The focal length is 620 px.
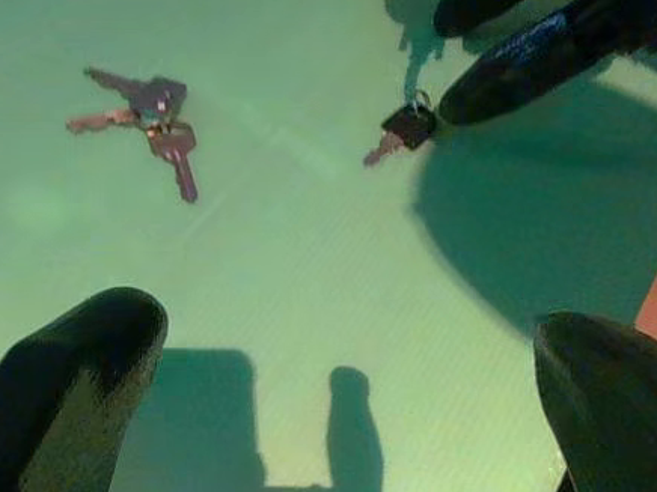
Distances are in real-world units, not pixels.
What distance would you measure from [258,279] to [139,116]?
0.09 meters

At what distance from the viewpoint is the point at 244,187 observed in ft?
0.83

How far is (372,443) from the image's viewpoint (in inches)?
8.31

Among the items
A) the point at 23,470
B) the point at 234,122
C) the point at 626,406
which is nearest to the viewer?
the point at 23,470

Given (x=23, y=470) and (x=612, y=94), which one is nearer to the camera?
(x=23, y=470)

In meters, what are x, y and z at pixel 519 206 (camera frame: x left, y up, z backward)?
(-0.082, 0.016, -0.270)

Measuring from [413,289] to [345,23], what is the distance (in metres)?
0.15

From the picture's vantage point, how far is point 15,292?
21.8cm

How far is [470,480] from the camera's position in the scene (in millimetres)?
210

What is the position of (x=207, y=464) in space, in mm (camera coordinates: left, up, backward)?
(41, -73, -198)

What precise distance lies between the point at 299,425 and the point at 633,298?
0.488ft

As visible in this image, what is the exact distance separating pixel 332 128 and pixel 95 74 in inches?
4.28

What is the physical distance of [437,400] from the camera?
0.22 metres

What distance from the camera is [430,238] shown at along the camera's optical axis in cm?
25.7

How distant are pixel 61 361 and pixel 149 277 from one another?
0.530 ft

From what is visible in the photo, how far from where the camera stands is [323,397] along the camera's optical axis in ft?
0.71

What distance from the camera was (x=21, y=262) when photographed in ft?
0.73

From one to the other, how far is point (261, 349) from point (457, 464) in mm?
80

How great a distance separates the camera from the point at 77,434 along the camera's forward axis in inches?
2.70

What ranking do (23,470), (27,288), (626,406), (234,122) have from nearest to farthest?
(23,470)
(626,406)
(27,288)
(234,122)

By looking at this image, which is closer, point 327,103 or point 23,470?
point 23,470

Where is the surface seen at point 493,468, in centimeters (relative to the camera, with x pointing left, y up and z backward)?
(-5.7, -7.8, -21.3)
